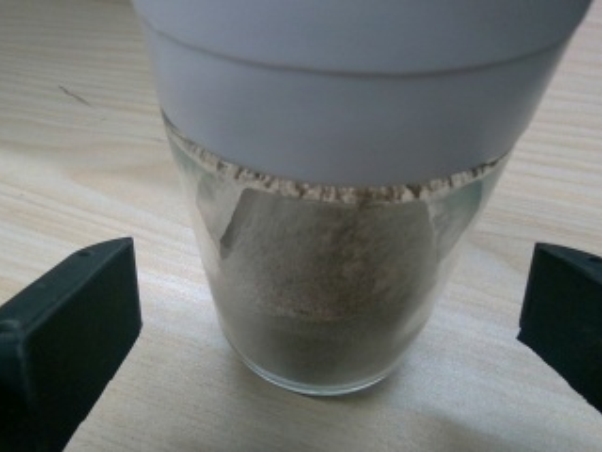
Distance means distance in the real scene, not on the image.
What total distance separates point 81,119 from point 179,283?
0.131m

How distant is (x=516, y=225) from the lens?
183 mm

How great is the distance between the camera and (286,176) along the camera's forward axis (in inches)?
2.46

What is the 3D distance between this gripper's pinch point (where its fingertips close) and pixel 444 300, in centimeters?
7.0

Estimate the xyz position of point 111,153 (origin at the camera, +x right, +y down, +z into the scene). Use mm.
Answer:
(-98, -38, 209)

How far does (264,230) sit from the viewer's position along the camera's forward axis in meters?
0.073

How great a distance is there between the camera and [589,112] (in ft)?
0.777

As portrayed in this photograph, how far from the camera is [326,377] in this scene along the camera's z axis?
0.115 meters

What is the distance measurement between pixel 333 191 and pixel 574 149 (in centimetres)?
20.9

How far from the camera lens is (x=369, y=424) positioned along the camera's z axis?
0.128m

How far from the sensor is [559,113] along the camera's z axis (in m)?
0.236

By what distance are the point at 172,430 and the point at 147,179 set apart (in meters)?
0.117

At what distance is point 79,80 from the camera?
0.831ft

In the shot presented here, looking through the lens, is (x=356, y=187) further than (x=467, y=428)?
No

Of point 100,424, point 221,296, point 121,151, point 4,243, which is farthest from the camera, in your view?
point 121,151

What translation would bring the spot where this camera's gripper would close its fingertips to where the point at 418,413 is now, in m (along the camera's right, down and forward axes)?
(0.031, 0.053, 0.018)

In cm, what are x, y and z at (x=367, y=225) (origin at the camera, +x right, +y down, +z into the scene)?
(1.1, 0.0, 6.9)

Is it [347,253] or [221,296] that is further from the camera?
[221,296]

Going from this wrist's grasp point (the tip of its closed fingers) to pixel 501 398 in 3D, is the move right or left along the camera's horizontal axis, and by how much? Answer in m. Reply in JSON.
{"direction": "right", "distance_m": 0.059}

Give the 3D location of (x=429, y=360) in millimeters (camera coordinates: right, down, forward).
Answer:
(44, 46, 141)

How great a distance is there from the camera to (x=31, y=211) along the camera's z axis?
18.2 centimetres

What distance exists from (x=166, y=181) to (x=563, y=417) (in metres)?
0.181

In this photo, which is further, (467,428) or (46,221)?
(46,221)

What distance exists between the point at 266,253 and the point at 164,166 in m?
0.145

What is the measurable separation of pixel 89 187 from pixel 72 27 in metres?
0.184

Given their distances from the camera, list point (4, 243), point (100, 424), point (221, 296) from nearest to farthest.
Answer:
1. point (221, 296)
2. point (100, 424)
3. point (4, 243)

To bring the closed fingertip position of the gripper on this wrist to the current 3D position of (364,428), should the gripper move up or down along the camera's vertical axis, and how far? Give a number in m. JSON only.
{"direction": "down", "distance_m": 0.056}
